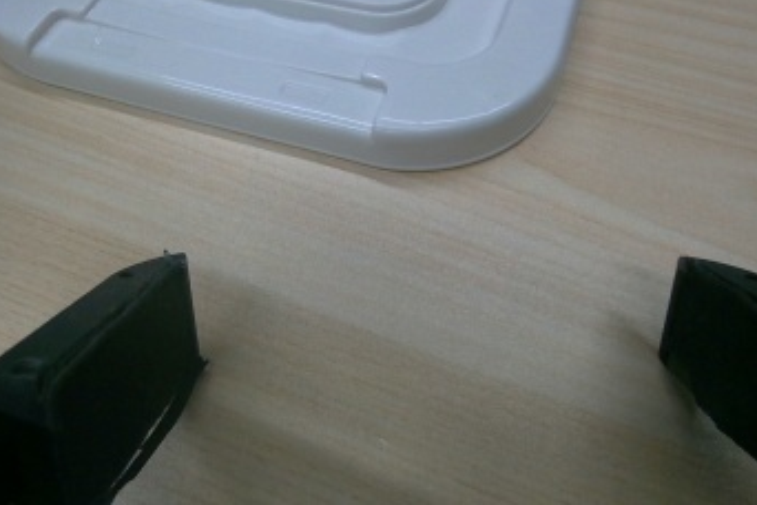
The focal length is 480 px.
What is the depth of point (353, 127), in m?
0.110
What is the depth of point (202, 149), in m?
0.121
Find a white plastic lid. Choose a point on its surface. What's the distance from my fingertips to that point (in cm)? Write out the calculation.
Where the fingertips would meet: at (422, 266), depth ~ 11.2 cm
White plastic lid: at (390, 69), depth ~ 11.6 cm
Forward = object depth - fingertip depth = 11.6 - 11.2 = 0.4 cm
Right of the fingertips ~ -0.7 cm
Down from the fingertips ~ -4.7 cm
Distance = sqrt(forward**2 + right**2 + down**2) = sqrt(0.4**2 + (-0.7)**2 + (-4.7)**2) = 4.8 cm
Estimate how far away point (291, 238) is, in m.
0.109
